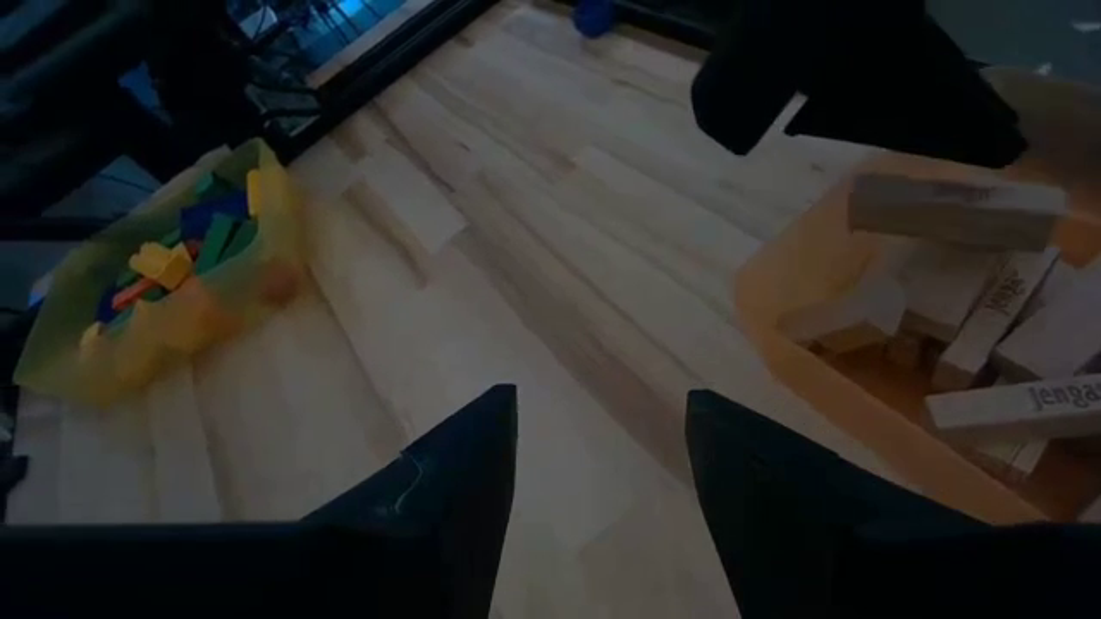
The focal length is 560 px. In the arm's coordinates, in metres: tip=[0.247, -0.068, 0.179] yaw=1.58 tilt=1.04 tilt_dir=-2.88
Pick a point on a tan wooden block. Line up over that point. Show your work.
Tan wooden block: at (1000, 215)
Going straight down, the gripper lands at: (745, 583)
Error right in the image ≈ 0.129 m
Error up in the image ≈ 0.112 m
Image right, in the arm's axes = (cos(yaw), sin(yaw)) = (cos(1.58), sin(1.58)) = (-0.009, 1.000)
Image up, in the arm's axes = (-sin(yaw), cos(yaw)) = (-1.000, -0.009)
Move = error right × image right + error up × image up = 0.129 × (-0.009, 1.000) + 0.112 × (-1.000, -0.009) = (-0.113, 0.128) m
Target = tip + move = (0.247, -0.068) + (-0.113, 0.128) = (0.134, 0.060) m
Length of the move = √((-0.113)² + 0.128²) = 0.171 m
Lined up before the move (within 0.02 m)? 0.171 ≥ 0.02, so no
